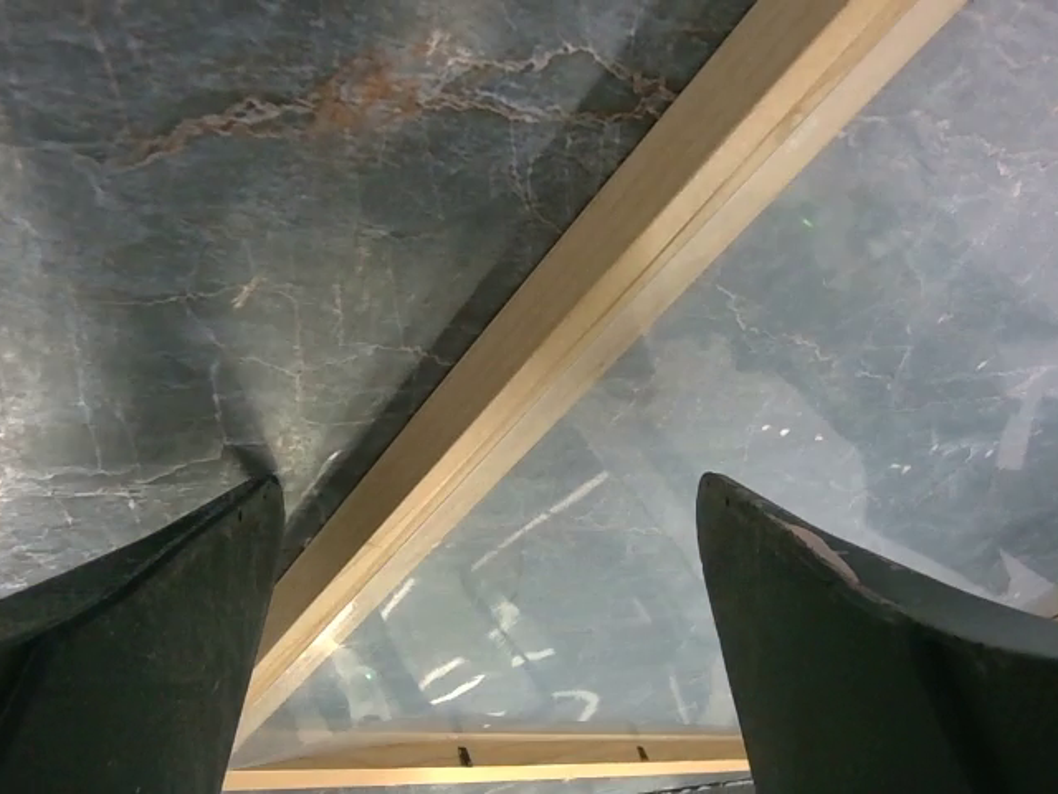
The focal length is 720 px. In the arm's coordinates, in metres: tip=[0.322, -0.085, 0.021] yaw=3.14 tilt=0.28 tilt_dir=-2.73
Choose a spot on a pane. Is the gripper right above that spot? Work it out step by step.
Pane: pixel (915, 363)
Where the gripper would land: (475, 454)
Gap right in the picture ≈ 0.112 m
Gap up in the picture ≈ 0.000 m
Picture right, in the arm's axes = (cos(yaw), sin(yaw)) = (cos(3.14), sin(3.14)) = (-1.000, 0.002)
Picture up, in the arm's axes = (-sin(yaw), cos(yaw)) = (-0.002, -1.000)
Move = gap right × picture right + gap up × picture up = 0.112 × (-1.000, 0.002) + 0.000 × (-0.002, -1.000) = (-0.112, 0.000) m
Goal = tip + move = (0.322, -0.085) + (-0.112, 0.000) = (0.210, -0.085) m
Length of the move = √((-0.112)² + 0.000²) = 0.112 m
Lined up (within 0.02 m)? 0.112 ≥ 0.02, so no
